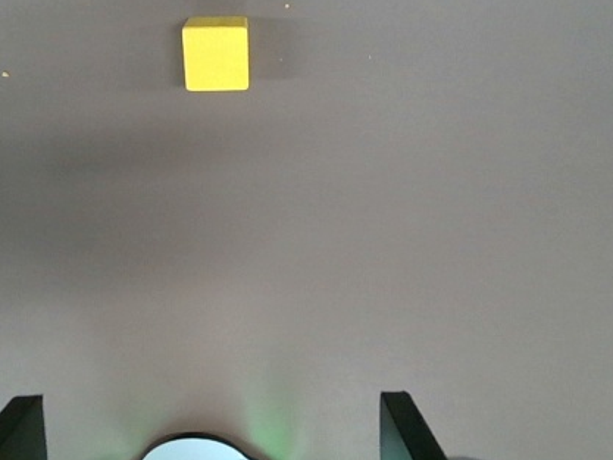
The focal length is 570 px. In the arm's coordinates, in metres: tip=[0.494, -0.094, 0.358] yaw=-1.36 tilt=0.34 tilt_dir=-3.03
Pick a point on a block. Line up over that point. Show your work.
Block: pixel (218, 55)
Going straight down, the gripper lands at: (246, 79)
Offset right in the image ~ -0.020 m
Offset up in the image ~ 0.032 m
Image right, in the arm's axes = (cos(yaw), sin(yaw)) = (cos(-1.36), sin(-1.36)) = (0.209, -0.978)
Image up, in the arm's axes = (-sin(yaw), cos(yaw)) = (0.978, 0.209)
Move = offset right * image right + offset up * image up = -0.020 * (0.209, -0.978) + 0.032 * (0.978, 0.209) = (0.027, 0.026) m
Goal = tip + move = (0.494, -0.094) + (0.027, 0.026) = (0.521, -0.068) m
Distance to move = sqrt(0.027**2 + 0.026**2) = 0.037 m
Already lined up (within 0.02 m)? 0.037 >= 0.02, so no
